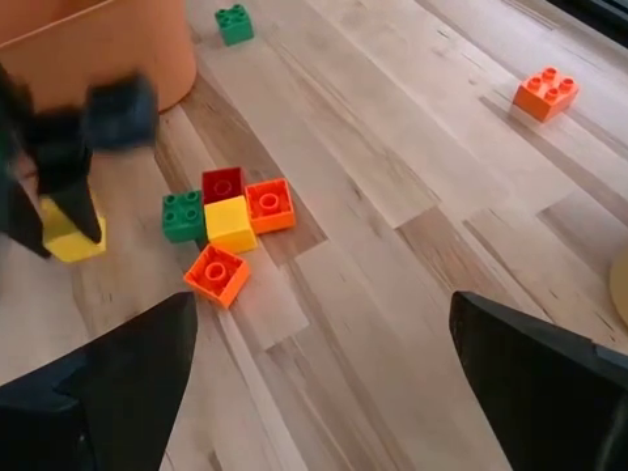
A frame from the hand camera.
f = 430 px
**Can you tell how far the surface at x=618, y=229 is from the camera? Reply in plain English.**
The distance between the lens and the surface at x=618, y=229 is 30.2 centimetres.

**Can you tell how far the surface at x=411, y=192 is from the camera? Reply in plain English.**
The distance between the lens and the surface at x=411, y=192 is 33.0 centimetres.

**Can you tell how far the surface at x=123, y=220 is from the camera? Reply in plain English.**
The distance between the lens and the surface at x=123, y=220 is 33.7 centimetres.

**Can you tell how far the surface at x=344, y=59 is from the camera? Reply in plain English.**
The distance between the lens and the surface at x=344, y=59 is 41.2 centimetres.

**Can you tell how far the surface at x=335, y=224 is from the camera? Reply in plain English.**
The distance between the lens and the surface at x=335, y=224 is 32.1 centimetres.

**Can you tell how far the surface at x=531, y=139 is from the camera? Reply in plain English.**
The distance between the lens and the surface at x=531, y=139 is 34.6 centimetres.

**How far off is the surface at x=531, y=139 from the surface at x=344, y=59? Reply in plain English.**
Straight-line distance, the surface at x=344, y=59 to the surface at x=531, y=139: 18.3 centimetres.

